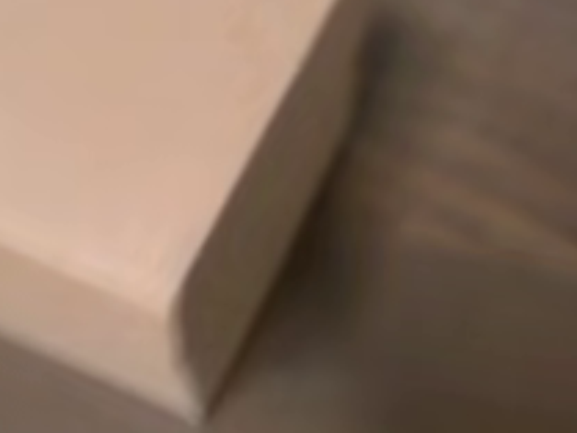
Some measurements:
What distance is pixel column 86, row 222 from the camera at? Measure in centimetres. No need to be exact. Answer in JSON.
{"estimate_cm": 22}
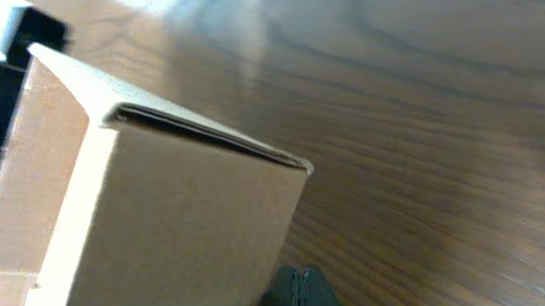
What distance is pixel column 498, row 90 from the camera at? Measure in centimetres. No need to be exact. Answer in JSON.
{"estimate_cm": 13}
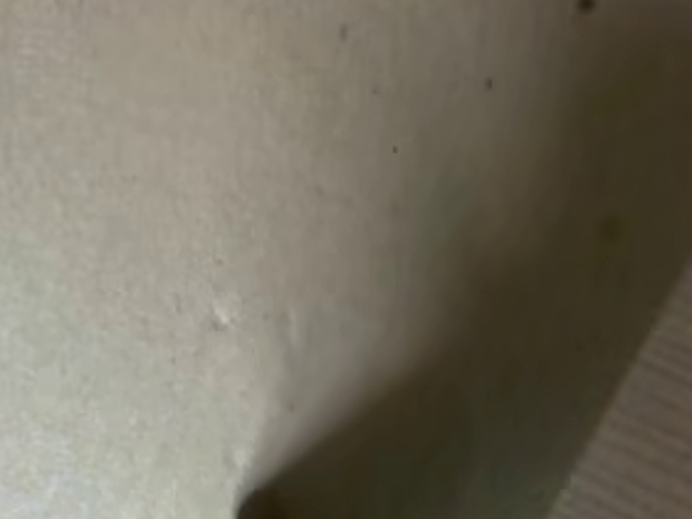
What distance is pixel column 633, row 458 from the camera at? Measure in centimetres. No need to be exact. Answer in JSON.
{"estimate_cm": 20}
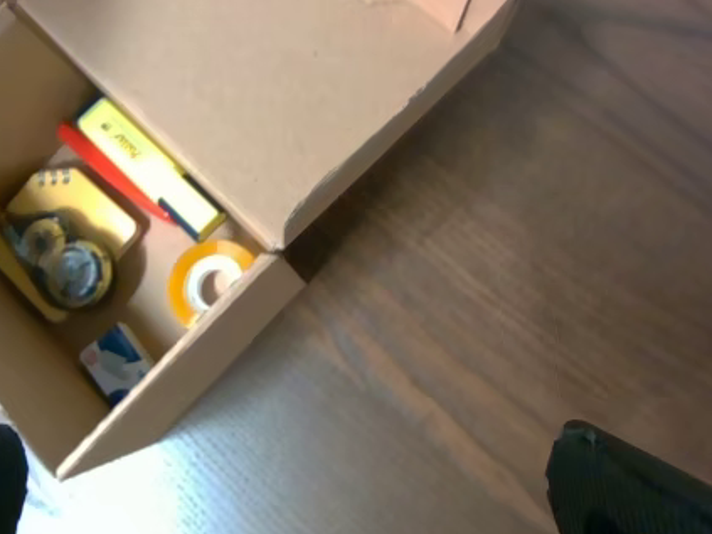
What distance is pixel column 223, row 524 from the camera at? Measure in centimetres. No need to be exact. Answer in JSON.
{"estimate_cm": 30}
